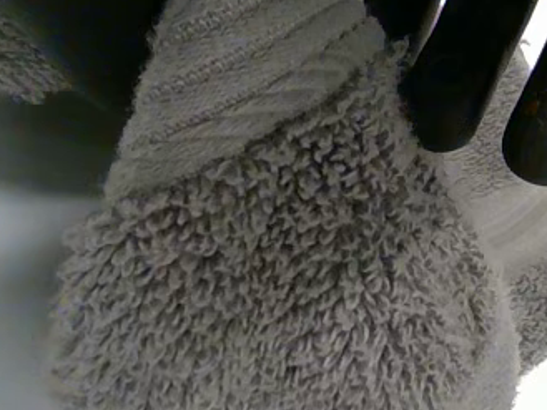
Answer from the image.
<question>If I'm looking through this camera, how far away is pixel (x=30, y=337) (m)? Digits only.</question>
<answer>0.147</answer>
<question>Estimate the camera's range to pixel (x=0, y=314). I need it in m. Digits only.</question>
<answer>0.147</answer>
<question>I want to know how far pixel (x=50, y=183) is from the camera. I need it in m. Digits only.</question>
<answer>0.167</answer>
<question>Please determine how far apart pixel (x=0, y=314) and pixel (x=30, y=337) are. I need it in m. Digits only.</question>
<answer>0.008</answer>
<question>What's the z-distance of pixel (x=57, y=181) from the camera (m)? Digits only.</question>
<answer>0.168</answer>
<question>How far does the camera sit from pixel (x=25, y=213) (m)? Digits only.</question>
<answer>0.160</answer>
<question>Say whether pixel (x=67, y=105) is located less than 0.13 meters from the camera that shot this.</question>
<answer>no</answer>
